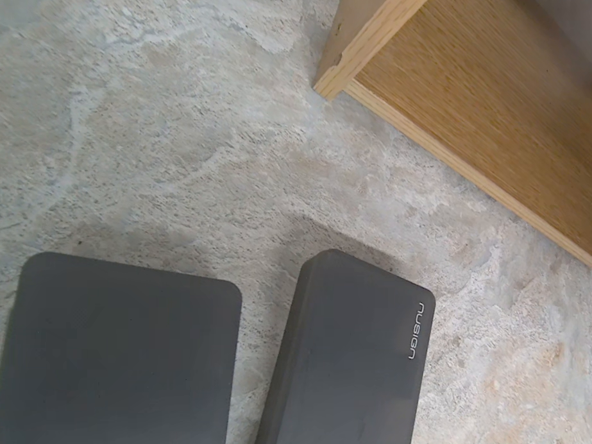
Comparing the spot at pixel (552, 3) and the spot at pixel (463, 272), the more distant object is the spot at pixel (552, 3).
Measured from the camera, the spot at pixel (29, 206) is 18 centimetres away.
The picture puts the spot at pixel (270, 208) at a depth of 21 centimetres.
